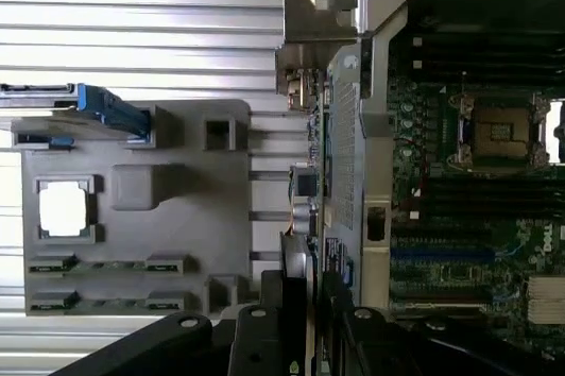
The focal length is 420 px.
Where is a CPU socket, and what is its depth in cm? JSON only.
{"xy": [499, 125], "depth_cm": 38.7}
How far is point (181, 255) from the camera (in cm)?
39.9
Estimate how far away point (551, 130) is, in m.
0.378
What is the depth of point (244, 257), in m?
0.403
